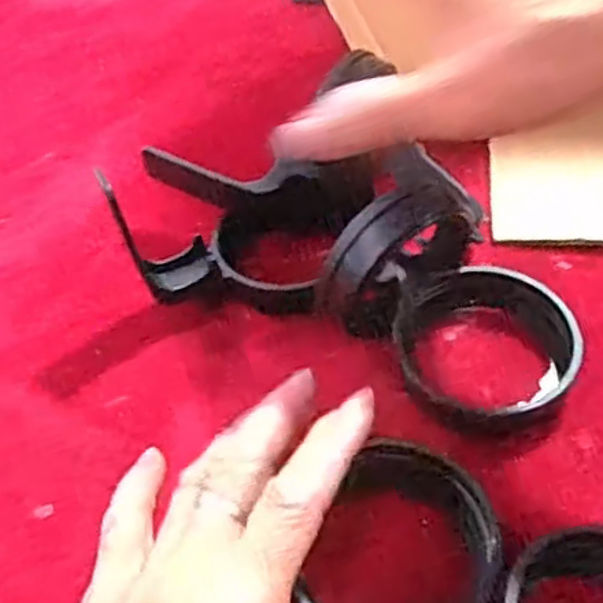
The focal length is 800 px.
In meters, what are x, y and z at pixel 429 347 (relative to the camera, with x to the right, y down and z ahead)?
(0.054, 0.019, 0.341)

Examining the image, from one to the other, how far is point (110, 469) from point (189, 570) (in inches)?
3.53

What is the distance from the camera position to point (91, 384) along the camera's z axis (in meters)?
0.34

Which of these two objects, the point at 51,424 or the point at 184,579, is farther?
the point at 51,424

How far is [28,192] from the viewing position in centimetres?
43.7

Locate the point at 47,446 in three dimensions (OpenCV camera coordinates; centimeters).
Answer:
(-10.1, 5.7, 32.1)

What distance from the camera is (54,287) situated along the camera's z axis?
38.2 cm

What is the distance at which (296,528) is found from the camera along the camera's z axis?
0.23m

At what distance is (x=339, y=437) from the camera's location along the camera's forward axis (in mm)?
241

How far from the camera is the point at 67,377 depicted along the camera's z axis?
1.119ft

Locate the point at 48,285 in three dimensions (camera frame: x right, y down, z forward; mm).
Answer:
(-121, -8, 383)

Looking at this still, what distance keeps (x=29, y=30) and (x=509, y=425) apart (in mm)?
445

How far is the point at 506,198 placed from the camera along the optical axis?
0.40 metres

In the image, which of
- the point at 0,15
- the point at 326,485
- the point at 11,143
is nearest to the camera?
the point at 326,485

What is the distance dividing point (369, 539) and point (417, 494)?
0.02 metres

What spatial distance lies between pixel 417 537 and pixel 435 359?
0.09m

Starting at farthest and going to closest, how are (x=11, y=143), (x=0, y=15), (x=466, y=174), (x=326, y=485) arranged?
(x=0, y=15)
(x=11, y=143)
(x=466, y=174)
(x=326, y=485)

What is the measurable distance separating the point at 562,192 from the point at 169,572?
0.26 metres

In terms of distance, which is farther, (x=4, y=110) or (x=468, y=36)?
(x=4, y=110)

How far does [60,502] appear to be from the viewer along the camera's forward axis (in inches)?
12.03

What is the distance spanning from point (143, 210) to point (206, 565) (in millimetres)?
222

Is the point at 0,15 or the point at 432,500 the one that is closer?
the point at 432,500

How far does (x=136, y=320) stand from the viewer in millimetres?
357
